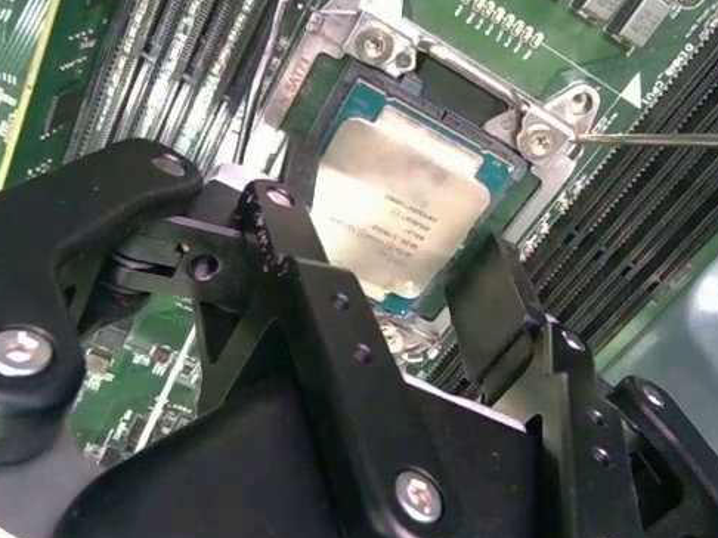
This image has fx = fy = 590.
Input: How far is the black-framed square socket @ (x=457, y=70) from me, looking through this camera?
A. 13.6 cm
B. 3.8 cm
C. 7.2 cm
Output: A. 13.6 cm
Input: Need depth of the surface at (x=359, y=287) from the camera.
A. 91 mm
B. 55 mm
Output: A. 91 mm
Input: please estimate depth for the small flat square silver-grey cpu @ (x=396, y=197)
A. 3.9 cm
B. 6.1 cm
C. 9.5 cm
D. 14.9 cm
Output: D. 14.9 cm
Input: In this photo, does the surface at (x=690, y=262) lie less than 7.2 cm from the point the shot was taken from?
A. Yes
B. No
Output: B. No
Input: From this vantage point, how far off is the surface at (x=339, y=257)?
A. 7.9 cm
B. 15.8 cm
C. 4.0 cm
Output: B. 15.8 cm
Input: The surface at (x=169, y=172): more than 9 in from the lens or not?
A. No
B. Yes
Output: A. No
